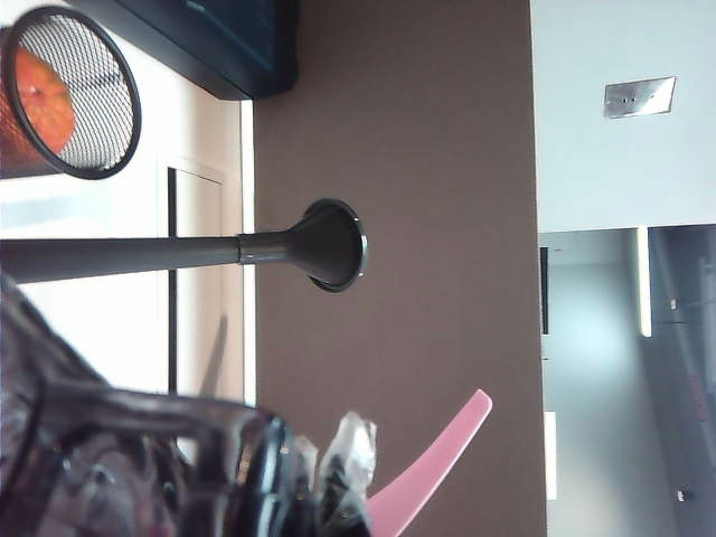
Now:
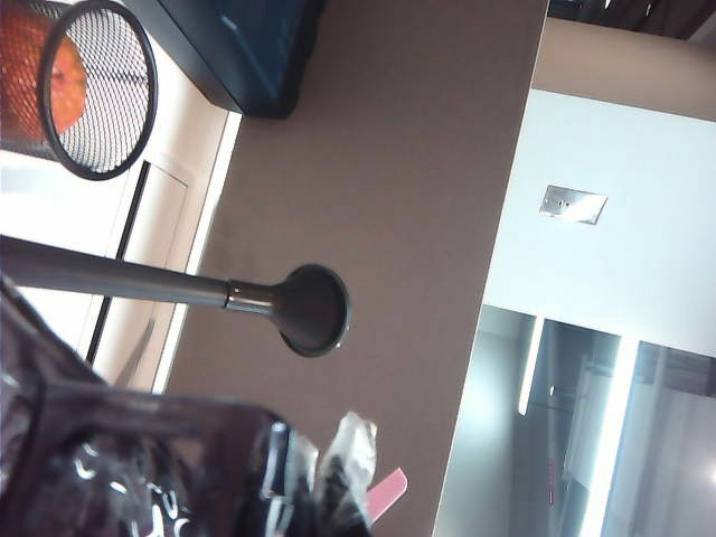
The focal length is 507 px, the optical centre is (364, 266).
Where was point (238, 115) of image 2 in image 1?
[249, 103]
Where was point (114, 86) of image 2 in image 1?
[97, 92]
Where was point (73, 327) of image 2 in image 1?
[148, 334]
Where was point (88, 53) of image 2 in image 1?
[61, 65]
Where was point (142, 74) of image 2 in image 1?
[116, 71]
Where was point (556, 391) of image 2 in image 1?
[679, 303]
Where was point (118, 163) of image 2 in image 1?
[117, 160]
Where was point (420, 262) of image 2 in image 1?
[460, 189]
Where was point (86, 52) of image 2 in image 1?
[58, 64]
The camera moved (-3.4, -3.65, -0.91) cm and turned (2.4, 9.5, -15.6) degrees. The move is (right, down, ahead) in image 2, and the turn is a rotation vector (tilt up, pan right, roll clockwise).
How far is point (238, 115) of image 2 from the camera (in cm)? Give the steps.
Match in image 1: (249, 103)
Lens distortion: small
Without the rotation = (249, 103) rotated by (-2.4, -9.5, 15.6) degrees = (208, 82)
Shift in y = 82 − 115 = -33 px
Pixels from centre = 82 − 266 = -184 px
Depth = (focal length × move down − pixels from centre × move ahead) ÷ shift = (507 × (-3.65) − (-184) × (-0.91)) ÷ (-33) = (-1850.55 − 167.44) ÷ (-33) = -2017.99 ÷ (-33) = 61.2 cm
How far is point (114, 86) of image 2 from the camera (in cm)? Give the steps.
Match in image 1: (97, 92)
Lens distortion: small
Without the rotation = (97, 92) rotated by (-2.4, -9.5, 15.6) degrees = (47, 17)
Shift in y = 17 − 86 = -69 px
Pixels from centre = 17 − 266 = -249 px
Depth = (focal length × move down − pixels from centre × move ahead) ÷ shift = (507 × (-3.65) − (-249) × (-0.91)) ÷ (-69) = (-1850.55 − 226.59) ÷ (-69) = -2077.14 ÷ (-69) = 30.1 cm
